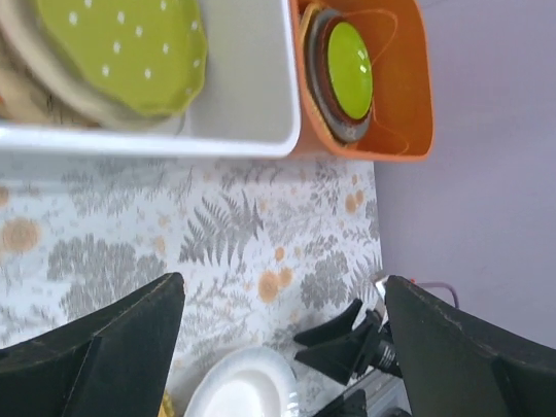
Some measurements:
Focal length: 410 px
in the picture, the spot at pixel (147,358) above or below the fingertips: Below.
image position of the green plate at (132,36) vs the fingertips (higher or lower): Higher.
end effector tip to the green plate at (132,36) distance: 33 centimeters.
